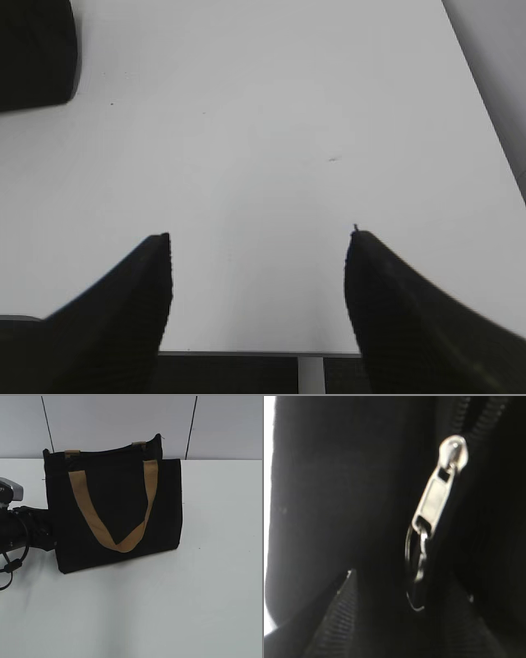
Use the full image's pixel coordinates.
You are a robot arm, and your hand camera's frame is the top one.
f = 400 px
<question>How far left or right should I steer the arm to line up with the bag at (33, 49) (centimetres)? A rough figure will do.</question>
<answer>left: 20</answer>
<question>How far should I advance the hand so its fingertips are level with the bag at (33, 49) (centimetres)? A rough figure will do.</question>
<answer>30</answer>
